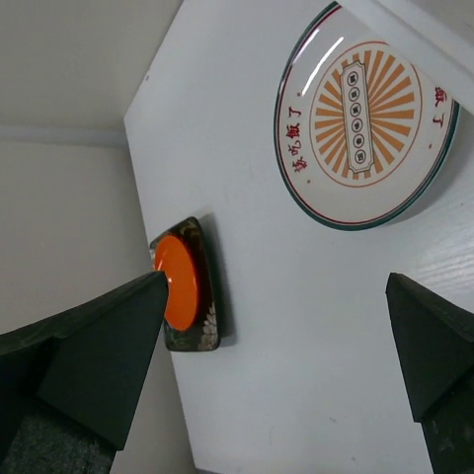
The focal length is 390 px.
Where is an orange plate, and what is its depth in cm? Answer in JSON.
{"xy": [173, 259], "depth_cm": 61.6}
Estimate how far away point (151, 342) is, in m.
0.14
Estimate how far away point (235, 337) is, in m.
0.53
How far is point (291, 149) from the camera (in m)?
0.40
